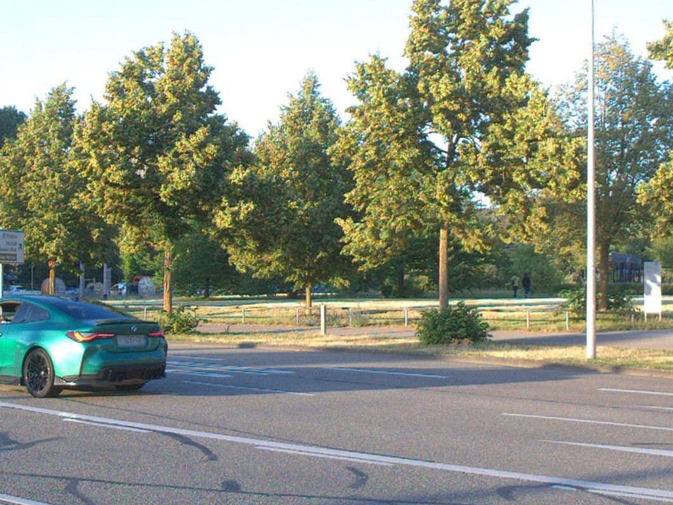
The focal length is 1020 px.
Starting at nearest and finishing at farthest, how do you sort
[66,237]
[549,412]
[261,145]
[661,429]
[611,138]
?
[661,429], [549,412], [611,138], [261,145], [66,237]

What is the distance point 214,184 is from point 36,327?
18593mm

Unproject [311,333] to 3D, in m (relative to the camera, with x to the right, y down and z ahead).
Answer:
(-0.80, 2.46, 32.57)

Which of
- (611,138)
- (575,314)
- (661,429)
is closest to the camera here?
(661,429)

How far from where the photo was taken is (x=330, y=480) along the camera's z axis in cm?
825

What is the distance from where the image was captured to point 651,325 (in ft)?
109

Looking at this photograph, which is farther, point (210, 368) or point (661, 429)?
point (210, 368)

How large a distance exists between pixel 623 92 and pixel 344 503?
27557mm

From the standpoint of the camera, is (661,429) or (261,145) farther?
(261,145)

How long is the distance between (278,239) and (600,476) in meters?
25.2

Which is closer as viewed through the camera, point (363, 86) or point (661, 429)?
point (661, 429)

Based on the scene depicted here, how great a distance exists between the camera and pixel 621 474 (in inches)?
354

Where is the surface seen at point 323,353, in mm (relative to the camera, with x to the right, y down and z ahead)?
(-339, 2375, 25483)

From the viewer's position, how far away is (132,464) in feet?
28.8

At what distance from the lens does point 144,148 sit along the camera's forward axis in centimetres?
3211

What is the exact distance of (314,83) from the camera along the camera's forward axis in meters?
40.6

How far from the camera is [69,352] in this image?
45.6ft

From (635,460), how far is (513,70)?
60.7 ft

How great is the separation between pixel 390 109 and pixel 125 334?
1270 centimetres

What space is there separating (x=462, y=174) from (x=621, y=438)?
50.1 feet

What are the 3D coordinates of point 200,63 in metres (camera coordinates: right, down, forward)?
(-4.43, -5.89, 33.26)

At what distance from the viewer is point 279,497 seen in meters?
7.54

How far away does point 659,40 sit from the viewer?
22204 millimetres
